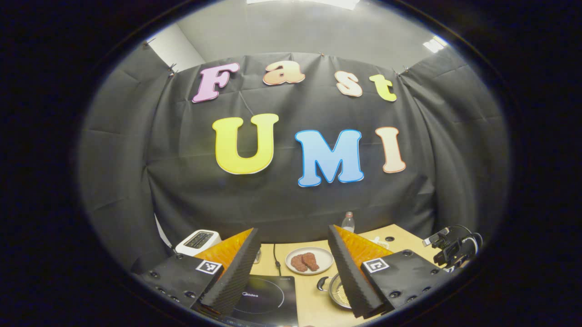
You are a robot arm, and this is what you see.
What's the distance from my viewpoint to the surface at <170, 200>, in centimetres?
63.3
I need the actual distance from the surface at <393, 160> to the surface at <248, 185>, not the on-screen one. Answer in centimetres.
84.4
I'm wondering how far the surface at <263, 91> is from the surface at <371, 179>. Answer in centimetres.
82.1
Range to the surface at <369, 107>, in centimetres?
76.0
How far back from the lens is the surface at <244, 180>, in centimetres?
68.2
